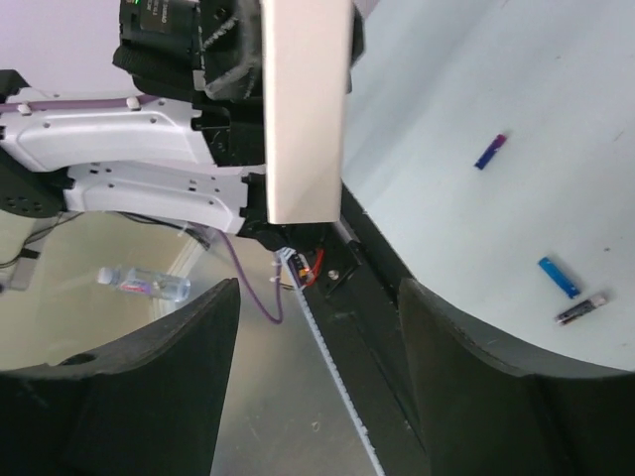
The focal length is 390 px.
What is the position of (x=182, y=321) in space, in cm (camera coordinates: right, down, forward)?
(-3.5, 2.1, 9.8)

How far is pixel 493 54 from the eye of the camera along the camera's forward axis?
1.531 feet

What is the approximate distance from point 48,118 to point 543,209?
46.2cm

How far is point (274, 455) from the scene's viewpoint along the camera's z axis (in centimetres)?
54.8

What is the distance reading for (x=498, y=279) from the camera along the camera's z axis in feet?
1.286

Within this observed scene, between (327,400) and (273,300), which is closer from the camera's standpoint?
(327,400)

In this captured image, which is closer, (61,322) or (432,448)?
(432,448)

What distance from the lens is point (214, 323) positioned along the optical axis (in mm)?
113

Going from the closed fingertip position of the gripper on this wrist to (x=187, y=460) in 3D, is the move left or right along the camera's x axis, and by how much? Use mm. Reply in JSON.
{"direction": "left", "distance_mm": 31}

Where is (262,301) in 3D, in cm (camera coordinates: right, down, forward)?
(-10.2, 10.6, 66.8)

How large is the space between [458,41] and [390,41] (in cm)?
13.5

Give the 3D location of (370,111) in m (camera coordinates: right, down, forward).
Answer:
(0.076, -0.200, 0.601)

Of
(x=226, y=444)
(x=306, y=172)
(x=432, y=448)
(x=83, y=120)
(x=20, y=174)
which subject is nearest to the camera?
(x=432, y=448)

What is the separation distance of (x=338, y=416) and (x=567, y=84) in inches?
17.90

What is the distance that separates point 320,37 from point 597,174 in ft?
1.111

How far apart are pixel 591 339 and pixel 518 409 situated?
33.3 cm

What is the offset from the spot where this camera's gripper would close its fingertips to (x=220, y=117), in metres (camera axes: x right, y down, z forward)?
(-0.082, -0.118, 0.169)

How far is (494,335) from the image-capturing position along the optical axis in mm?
89

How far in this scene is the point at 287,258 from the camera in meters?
0.646

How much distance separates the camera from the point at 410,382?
0.428 meters

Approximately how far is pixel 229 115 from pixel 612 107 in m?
0.348

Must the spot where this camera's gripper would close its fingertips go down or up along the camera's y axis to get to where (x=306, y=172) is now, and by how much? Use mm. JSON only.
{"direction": "up", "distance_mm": 42}

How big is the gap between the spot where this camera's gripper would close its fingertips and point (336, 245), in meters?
0.412

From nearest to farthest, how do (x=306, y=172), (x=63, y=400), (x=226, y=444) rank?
1. (x=63, y=400)
2. (x=306, y=172)
3. (x=226, y=444)

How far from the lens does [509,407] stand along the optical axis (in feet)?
0.202

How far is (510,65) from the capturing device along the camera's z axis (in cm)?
44.5
